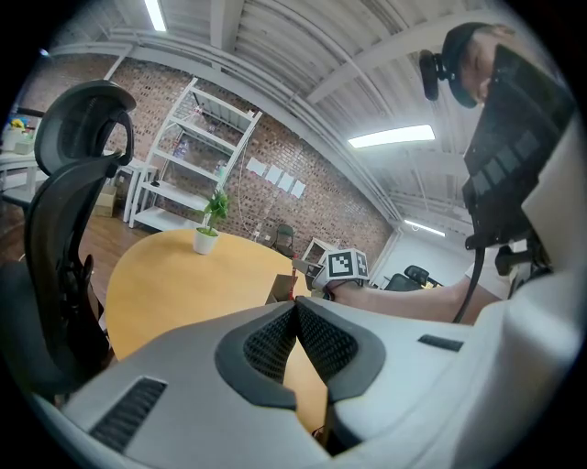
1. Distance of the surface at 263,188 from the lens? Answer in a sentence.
The estimated depth of the surface at 263,188 from the camera is 229.7 cm.
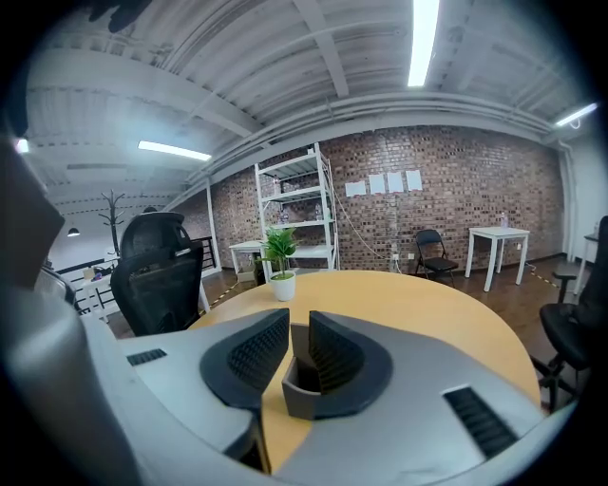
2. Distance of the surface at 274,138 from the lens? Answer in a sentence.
The estimated depth of the surface at 274,138 from the camera is 207.5 cm.
